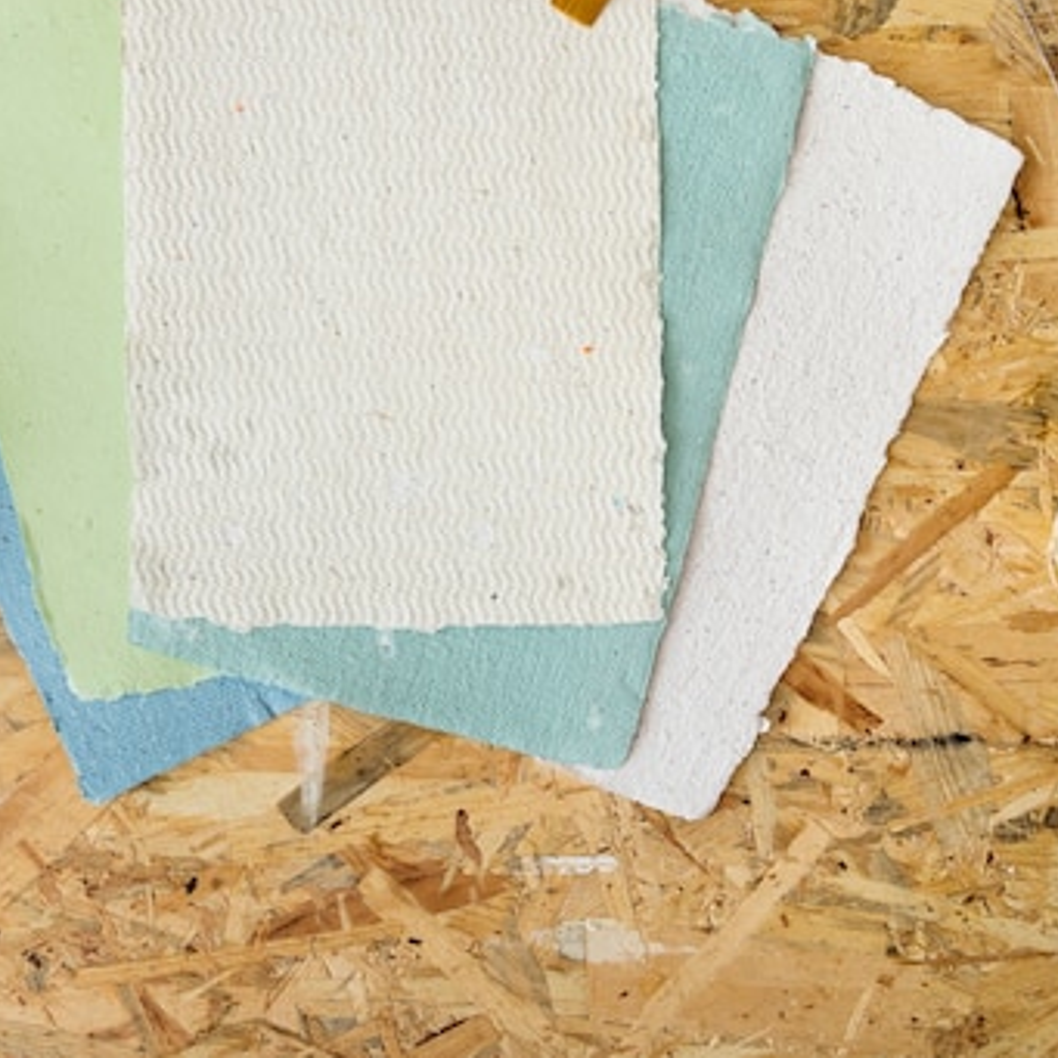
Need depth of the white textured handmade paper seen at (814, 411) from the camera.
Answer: About 66.6 cm.
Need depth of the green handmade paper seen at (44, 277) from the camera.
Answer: About 66.8 cm.
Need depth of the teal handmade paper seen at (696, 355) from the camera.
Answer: About 66.4 cm.
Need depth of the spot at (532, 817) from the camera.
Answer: About 67.2 cm.
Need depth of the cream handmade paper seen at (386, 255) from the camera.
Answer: About 66.0 cm.
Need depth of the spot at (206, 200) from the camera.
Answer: About 66.0 cm.
